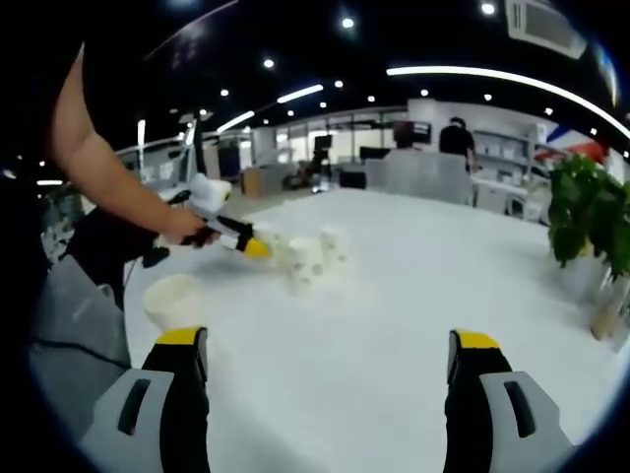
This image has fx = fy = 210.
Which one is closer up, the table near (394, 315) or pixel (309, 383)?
pixel (309, 383)

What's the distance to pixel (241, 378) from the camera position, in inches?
7.1

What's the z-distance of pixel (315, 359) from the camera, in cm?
21.2

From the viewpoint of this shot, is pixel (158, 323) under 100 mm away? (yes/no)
No.

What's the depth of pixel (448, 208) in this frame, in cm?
81.1

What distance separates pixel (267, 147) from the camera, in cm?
532.5

